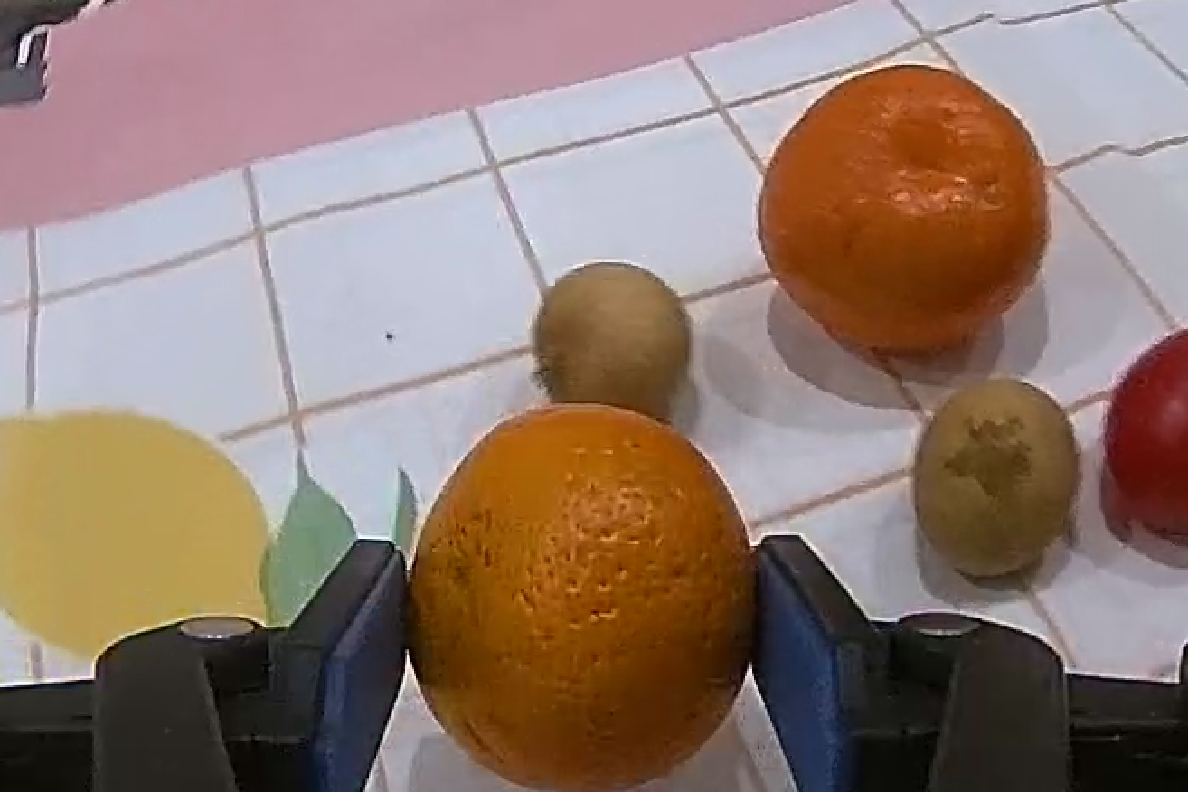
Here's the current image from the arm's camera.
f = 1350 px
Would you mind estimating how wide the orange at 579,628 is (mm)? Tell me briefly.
The orange at 579,628 measures 36 mm across.

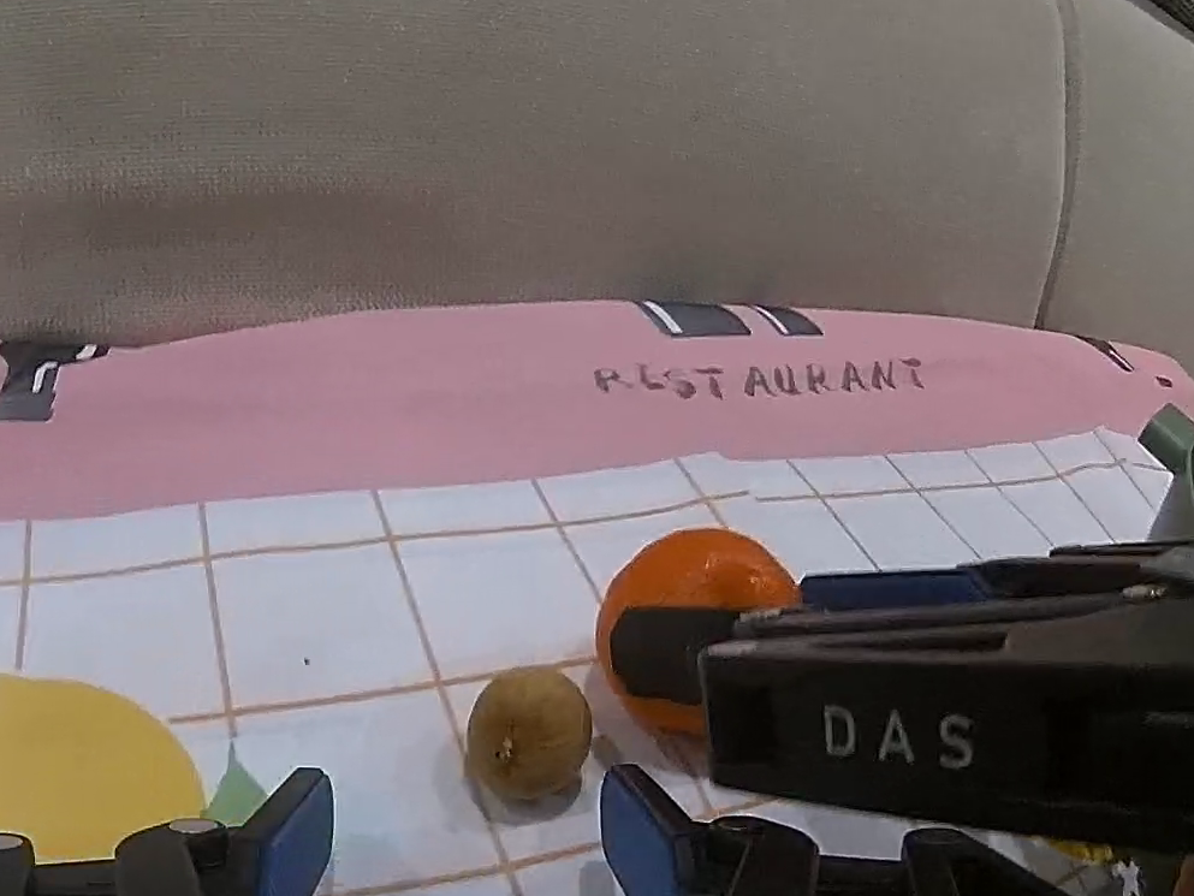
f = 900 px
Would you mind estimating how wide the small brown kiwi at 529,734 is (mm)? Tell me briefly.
The small brown kiwi at 529,734 measures 26 mm across.

